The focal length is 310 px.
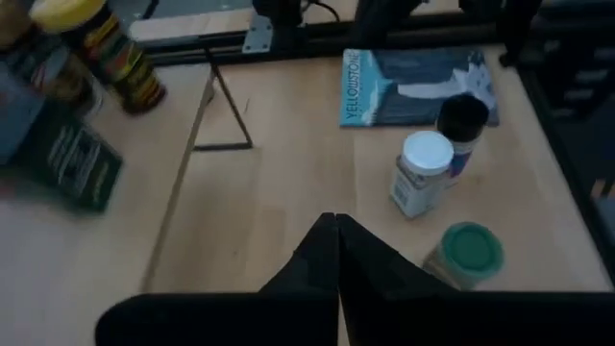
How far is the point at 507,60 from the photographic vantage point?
0.48 m

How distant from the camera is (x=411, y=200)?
1.083 ft

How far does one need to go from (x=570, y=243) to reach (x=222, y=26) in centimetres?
66.6

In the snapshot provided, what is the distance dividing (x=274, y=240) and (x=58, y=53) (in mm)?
282

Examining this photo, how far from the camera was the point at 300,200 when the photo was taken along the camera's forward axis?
0.40 metres

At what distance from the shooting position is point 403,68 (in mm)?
493

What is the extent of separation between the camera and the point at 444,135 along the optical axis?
1.036 feet

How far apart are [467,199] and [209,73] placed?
1.077ft

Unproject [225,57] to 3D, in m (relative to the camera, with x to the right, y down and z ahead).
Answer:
(-0.155, -0.217, 0.567)

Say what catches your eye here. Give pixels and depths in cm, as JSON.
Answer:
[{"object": "blue-and-white book", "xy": [413, 74], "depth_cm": 48.3}]

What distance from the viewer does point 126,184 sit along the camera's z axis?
0.873ft

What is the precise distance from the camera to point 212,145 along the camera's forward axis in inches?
18.58

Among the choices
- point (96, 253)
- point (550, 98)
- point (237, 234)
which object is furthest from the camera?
point (550, 98)

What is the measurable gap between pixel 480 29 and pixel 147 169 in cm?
53.9

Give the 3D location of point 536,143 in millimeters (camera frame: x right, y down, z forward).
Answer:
(292, -41, 397)

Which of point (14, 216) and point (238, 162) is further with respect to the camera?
point (238, 162)

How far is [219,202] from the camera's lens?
0.42m

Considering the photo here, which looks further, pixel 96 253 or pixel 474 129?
pixel 474 129
